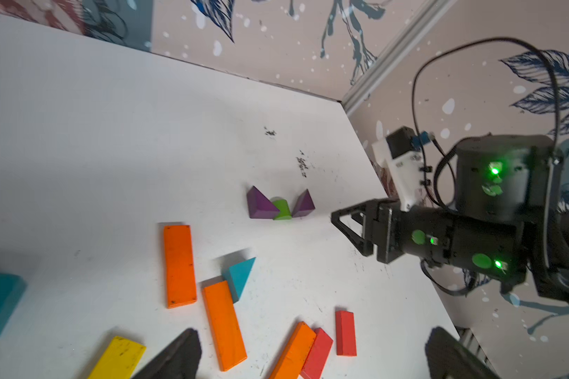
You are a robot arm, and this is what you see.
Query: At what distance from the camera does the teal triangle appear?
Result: about 11.7 in
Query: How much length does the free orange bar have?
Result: about 3.5 in
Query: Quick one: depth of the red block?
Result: about 12.9 in
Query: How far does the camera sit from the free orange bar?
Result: about 10.8 in
